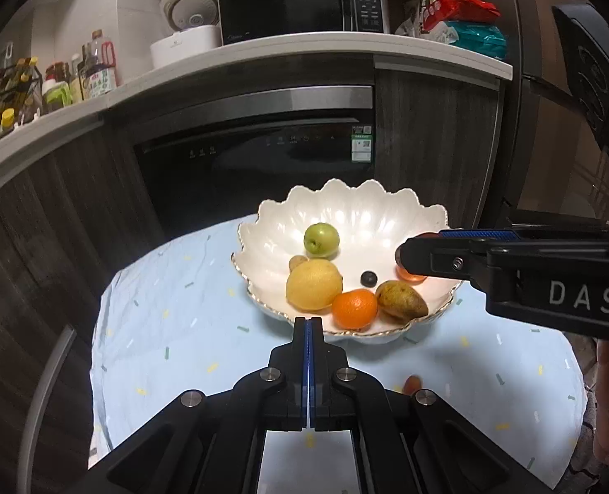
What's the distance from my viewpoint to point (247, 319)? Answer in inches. about 11.3 inches
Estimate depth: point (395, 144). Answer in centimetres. about 50.7 centimetres
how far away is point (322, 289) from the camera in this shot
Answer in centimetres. about 25.1 centimetres
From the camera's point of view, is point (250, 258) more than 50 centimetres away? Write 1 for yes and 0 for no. 0
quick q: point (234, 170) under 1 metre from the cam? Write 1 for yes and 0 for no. 1
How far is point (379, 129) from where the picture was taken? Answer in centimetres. about 48.9 centimetres
